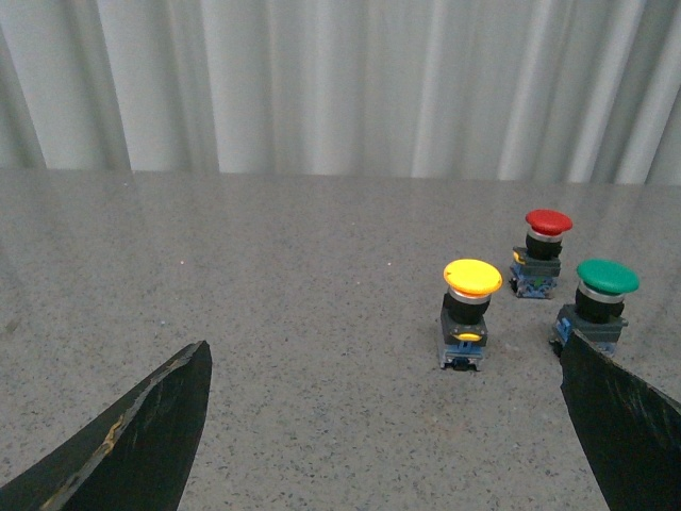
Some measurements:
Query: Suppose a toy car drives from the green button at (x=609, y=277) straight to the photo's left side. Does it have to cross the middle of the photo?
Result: yes
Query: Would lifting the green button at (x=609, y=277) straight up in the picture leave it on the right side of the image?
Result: yes
